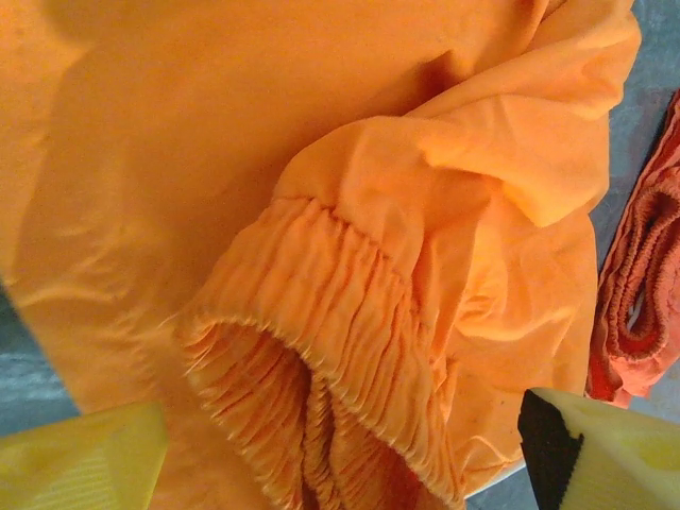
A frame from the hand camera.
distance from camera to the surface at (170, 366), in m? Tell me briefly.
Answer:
The surface at (170, 366) sits 0.127 m from the camera.
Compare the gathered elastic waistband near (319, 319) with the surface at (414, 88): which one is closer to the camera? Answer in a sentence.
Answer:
Looking at the gathered elastic waistband near (319, 319) and the surface at (414, 88), the camera sits closer to the gathered elastic waistband near (319, 319).
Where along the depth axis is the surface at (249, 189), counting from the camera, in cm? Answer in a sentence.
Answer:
Along the camera's viewing axis, the surface at (249, 189) is 12.7 cm out.
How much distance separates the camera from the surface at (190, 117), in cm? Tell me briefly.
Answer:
The depth of the surface at (190, 117) is 10.9 cm.
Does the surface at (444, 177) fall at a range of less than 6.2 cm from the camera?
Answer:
nope
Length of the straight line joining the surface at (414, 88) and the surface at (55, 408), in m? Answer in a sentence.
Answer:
Taking depth into account, the surface at (414, 88) and the surface at (55, 408) are 0.150 m apart.
